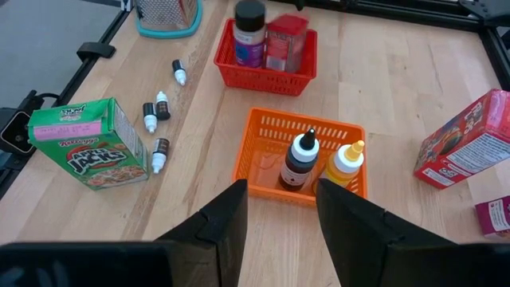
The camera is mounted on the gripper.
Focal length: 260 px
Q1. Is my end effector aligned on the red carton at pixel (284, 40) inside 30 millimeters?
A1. Nope.

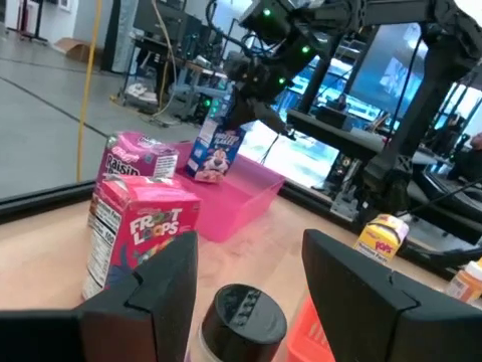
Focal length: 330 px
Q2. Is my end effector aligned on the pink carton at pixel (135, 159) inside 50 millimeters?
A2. Nope.

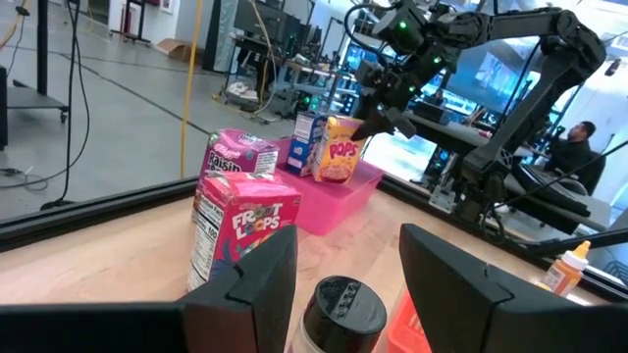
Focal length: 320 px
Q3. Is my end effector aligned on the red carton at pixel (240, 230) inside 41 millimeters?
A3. Nope.

